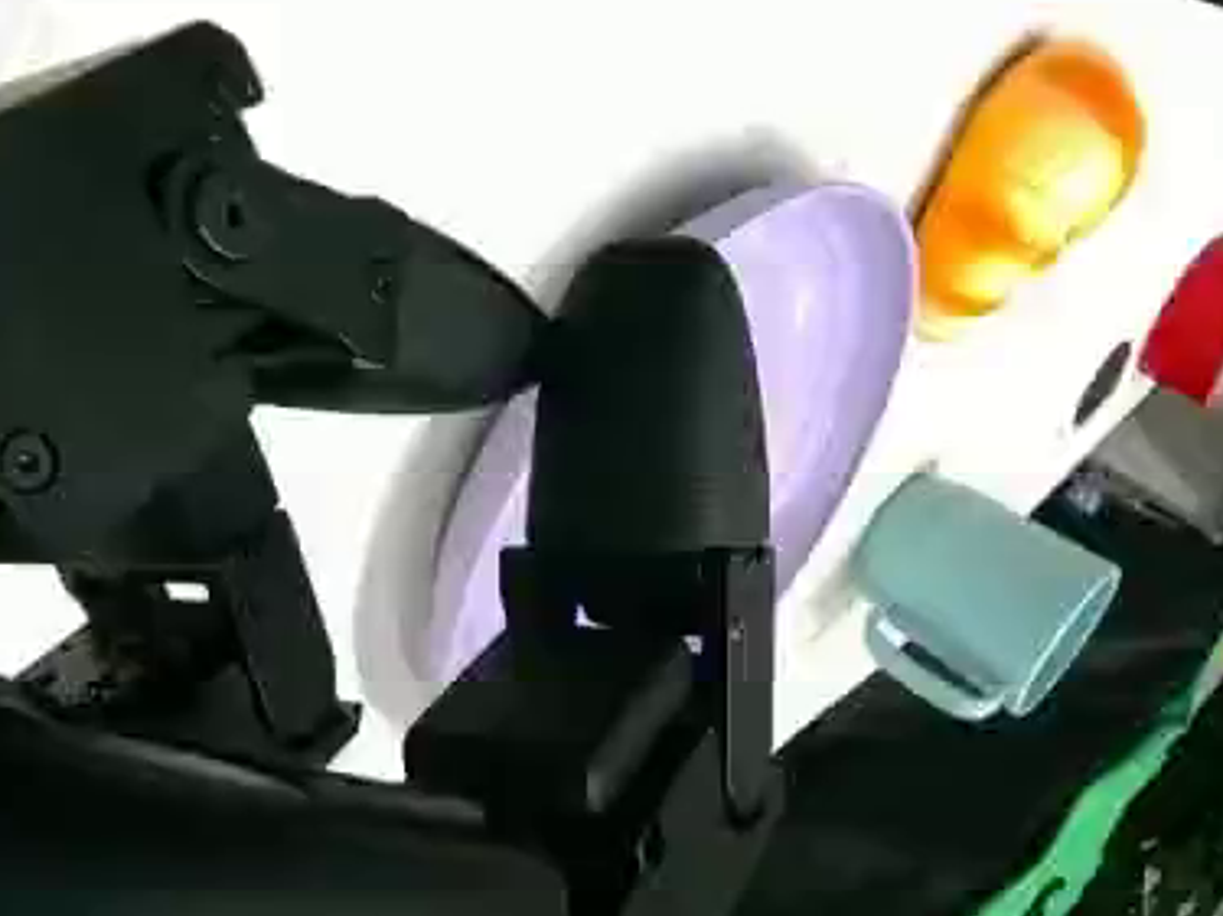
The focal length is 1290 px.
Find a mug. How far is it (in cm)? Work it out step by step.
Pixel: (989, 601)
Endpoints: (920, 694), (1015, 516)
Apparent size = √((1015 − 920)² + (694 − 516)²) = 202 px
Physical size ≈ 8.7 cm
Depth = focal length × physical size / apparent size = 1290 × 8.7 / 202 = 55.6 cm
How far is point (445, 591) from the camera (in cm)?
30.5
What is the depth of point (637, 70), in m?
0.273
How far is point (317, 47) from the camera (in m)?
0.208
